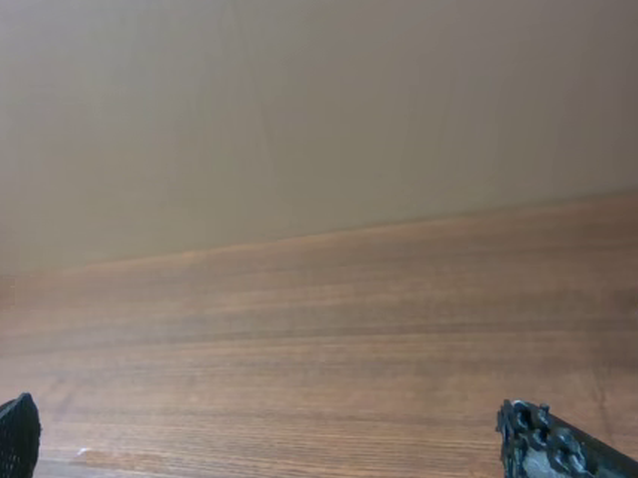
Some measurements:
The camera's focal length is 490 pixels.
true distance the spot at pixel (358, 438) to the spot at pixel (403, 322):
0.13m
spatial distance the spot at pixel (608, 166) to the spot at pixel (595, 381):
0.31m
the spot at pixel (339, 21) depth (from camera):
0.54m
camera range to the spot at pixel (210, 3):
0.55m
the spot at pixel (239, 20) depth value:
0.56m
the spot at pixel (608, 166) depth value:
0.55m
